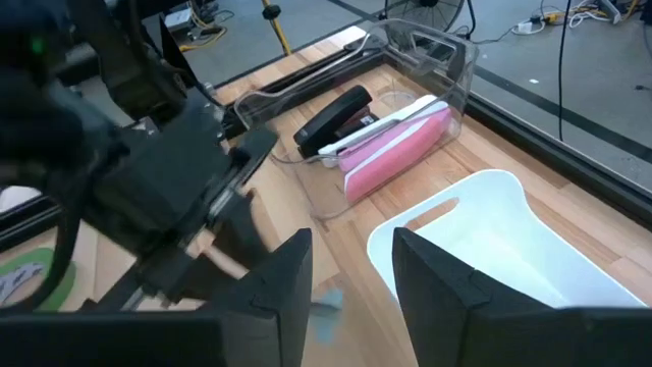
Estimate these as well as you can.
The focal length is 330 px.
With 8.7 centimetres more along my pointing direction, would I still be short of the white tray seen at (492, 233)? Answer yes or no. -> Yes
Horizontal alignment with the white tray seen at (492, 233) requires moving which way, left or right? -> My answer: right.
